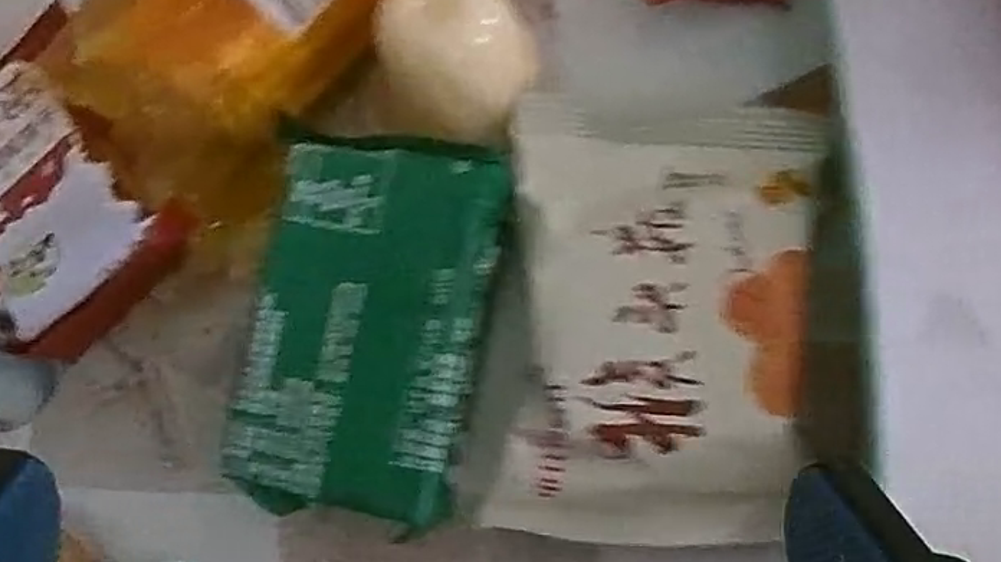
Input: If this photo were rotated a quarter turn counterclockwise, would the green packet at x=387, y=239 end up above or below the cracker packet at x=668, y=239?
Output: below
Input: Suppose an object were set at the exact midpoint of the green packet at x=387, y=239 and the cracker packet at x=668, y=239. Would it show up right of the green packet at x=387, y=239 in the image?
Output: yes
